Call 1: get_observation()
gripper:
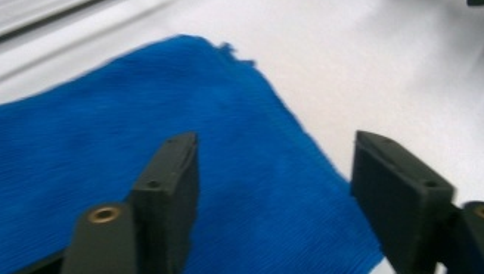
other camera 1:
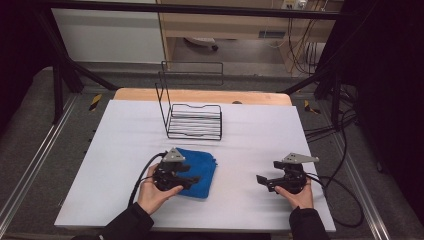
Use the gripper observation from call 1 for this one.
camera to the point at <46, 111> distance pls 6.2 inches.
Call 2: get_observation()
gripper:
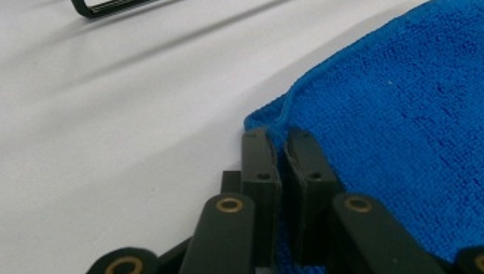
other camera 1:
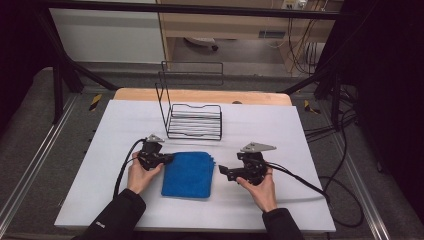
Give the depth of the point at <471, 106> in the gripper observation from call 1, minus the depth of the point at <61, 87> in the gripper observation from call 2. 4.8 inches.
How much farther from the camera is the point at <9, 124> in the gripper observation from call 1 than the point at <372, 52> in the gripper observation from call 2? 1.0 inches.
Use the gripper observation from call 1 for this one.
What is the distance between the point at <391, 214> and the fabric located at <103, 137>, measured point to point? 5.2 inches.
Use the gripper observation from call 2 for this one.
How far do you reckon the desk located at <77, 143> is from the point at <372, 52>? 4.5 inches.
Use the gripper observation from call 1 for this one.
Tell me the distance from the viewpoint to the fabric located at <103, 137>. 6.2 inches.
